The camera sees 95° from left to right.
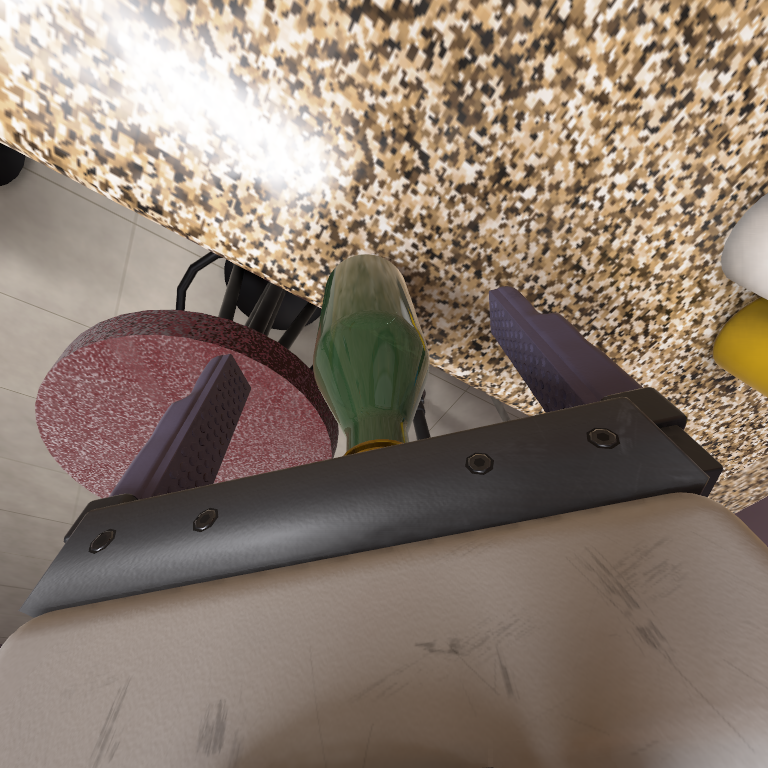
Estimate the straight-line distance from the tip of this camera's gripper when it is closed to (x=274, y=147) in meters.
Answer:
0.155

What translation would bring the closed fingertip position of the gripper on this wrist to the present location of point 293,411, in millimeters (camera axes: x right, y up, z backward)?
(-129, -60, -382)

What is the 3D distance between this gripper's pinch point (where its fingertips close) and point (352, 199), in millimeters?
137

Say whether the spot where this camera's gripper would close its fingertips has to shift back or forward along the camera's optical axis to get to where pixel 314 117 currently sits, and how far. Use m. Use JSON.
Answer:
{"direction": "forward", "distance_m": 0.057}

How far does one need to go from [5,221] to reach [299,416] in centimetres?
125.3

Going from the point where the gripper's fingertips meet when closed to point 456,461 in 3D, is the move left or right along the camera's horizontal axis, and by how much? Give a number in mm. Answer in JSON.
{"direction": "right", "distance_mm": 22}

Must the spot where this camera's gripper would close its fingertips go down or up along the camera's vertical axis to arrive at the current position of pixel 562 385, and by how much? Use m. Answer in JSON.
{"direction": "down", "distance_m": 0.019}

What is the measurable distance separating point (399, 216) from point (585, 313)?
0.182 m

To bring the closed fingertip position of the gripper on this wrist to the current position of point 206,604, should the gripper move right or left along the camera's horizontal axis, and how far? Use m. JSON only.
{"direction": "left", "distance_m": 0.016}

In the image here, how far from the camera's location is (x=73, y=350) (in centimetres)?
45.3

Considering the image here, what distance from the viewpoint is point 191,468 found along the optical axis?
4.26 inches

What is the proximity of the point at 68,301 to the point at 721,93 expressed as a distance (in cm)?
163.5

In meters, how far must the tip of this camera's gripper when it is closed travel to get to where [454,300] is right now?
0.157

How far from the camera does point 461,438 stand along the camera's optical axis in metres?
0.065

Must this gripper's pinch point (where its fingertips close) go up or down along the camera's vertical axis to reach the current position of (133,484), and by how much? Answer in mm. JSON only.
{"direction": "down", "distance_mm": 46}

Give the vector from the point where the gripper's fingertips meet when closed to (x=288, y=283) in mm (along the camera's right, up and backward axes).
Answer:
(-64, 59, -117)

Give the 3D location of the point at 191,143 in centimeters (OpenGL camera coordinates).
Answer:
(-11.7, 14.6, -21.1)

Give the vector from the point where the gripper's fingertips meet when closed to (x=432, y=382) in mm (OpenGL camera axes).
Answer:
(222, -12, -1371)

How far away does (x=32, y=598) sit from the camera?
0.192ft

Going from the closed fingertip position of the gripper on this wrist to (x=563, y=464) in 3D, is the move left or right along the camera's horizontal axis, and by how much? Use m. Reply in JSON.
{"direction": "right", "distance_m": 0.038}
